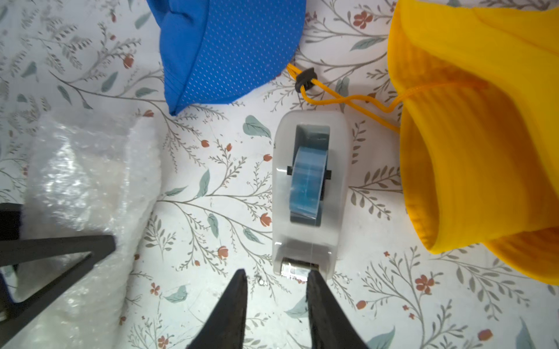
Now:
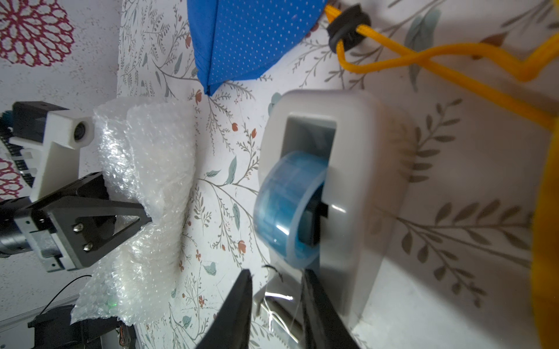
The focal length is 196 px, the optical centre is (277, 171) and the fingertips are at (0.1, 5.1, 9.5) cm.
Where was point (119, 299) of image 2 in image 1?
out of view
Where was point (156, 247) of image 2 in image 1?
[106, 290]
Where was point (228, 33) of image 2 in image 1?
[209, 66]
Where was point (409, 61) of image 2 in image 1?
[341, 101]
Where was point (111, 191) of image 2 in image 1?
[40, 226]
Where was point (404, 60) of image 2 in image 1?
[338, 100]
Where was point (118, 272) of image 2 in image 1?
[39, 345]
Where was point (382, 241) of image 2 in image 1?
[344, 198]
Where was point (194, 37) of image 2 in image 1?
[166, 62]
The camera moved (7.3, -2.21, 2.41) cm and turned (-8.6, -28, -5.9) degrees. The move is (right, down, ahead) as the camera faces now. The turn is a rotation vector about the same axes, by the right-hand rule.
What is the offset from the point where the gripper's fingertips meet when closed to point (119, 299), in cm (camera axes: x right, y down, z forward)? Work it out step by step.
In image 1: out of view, so can't triangulate
Depth by eye ≈ 21.9 cm
Right of the camera ≈ -17.7 cm
Down from the camera ≈ 13.5 cm
From the fingertips = (right, down, depth) − fingertips = (-17.7, 13.5, 21.9) − (0.1, 5.1, 9.5) = (-17.8, 8.4, 12.4) cm
If I closed now, would that point be between the fingertips? no
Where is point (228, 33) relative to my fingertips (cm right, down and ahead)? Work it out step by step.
In image 1: (209, 66)
Lens distortion: small
Corrected for the turn = (209, 66) rotated by (8.6, 28, 5.9) degrees = (319, 27)
Shift in x = 319 − 228 = 91 px
Pixels from centre = 319 − 277 = 42 px
Depth = (focal length × move right − pixels from centre × move ahead) / shift = (196 × 7.3 − 42 × 2.41) / 91 = (1430.8 − 101.22) / 91 = 1329.58 / 91 = 14.6 cm
Right of the camera ≈ -3.6 cm
Down from the camera ≈ -9.6 cm
From the fingertips = (right, down, depth) − fingertips = (-3.6, -9.6, 14.6) − (0.1, 5.1, 9.5) = (-3.7, -14.7, 5.1) cm
If I closed now, would that point be between the fingertips? no
